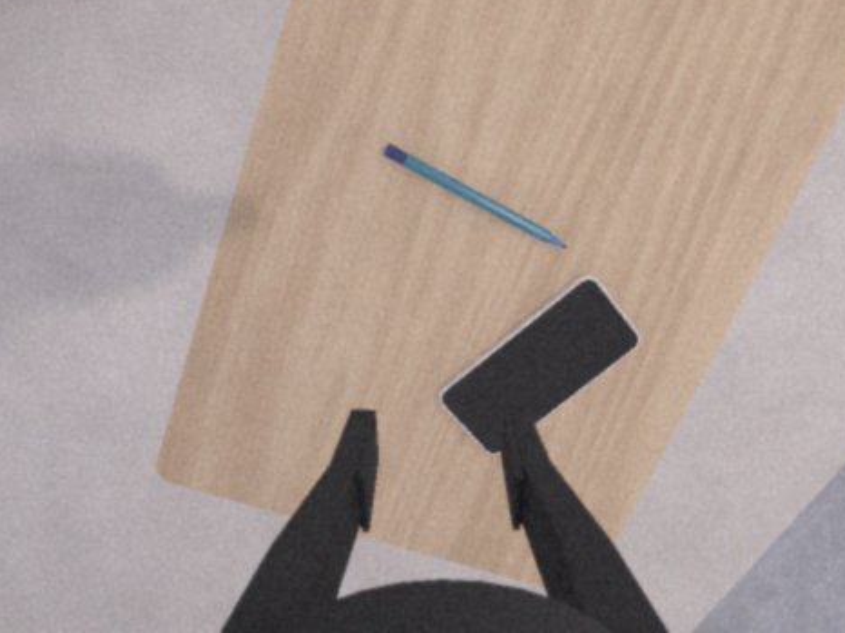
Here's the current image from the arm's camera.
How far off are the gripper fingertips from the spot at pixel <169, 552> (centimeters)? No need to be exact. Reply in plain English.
The Euclidean distance from the gripper fingertips to the spot at pixel <169, 552> is 42 cm.
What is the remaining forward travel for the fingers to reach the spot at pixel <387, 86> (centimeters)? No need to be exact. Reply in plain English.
To be level with the spot at pixel <387, 86>, the gripper must still advance 29 cm.
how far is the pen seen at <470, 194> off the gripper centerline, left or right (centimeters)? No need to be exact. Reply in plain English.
Measured sideways from the fingers, the position of the pen seen at <470, 194> is 2 cm right.
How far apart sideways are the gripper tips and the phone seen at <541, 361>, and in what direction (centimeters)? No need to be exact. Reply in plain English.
With respect to the gripper tips, the lateral displacement of the phone seen at <541, 361> is 8 cm right.
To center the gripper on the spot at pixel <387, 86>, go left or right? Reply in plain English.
The spot at pixel <387, 86> lies to the gripper's left.
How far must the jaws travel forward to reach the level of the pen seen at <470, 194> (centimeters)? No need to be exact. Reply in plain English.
Moving straight along its axis, the tool tip reaches the level of the pen seen at <470, 194> after 28 cm.
